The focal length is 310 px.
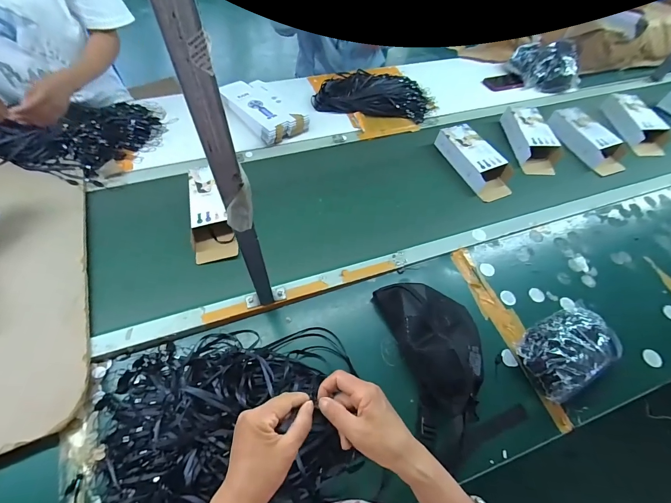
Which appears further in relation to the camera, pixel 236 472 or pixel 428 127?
pixel 428 127

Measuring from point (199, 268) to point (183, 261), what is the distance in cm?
4.5

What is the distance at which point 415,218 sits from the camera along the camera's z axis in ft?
3.252

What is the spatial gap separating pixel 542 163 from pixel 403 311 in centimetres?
70.0

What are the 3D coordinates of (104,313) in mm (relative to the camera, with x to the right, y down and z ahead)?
(-472, 127, 638)

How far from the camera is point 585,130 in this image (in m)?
0.949

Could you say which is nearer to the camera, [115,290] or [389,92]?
[115,290]

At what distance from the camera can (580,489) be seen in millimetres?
1203

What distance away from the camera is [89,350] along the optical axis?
578 millimetres

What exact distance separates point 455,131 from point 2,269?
114.6 centimetres

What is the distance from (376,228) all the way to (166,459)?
79.7 centimetres

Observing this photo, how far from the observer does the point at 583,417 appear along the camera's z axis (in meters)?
0.577

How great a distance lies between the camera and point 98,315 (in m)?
0.632

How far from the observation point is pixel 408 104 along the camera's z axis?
1.036m

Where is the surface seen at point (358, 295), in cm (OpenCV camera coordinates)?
(5.1, 9.8, 69.9)

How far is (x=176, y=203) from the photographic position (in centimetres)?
80.6

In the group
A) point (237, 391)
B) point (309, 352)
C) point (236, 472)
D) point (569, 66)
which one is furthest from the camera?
point (569, 66)

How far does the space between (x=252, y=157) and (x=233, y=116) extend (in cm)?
15.9

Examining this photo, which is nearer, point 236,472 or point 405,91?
point 236,472

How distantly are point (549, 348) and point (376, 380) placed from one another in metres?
0.322

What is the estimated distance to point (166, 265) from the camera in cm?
72.4

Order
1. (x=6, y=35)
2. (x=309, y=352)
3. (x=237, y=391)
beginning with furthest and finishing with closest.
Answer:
1. (x=6, y=35)
2. (x=309, y=352)
3. (x=237, y=391)

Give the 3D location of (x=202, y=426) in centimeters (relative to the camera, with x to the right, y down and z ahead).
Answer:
(-21.6, 28.4, 50.5)
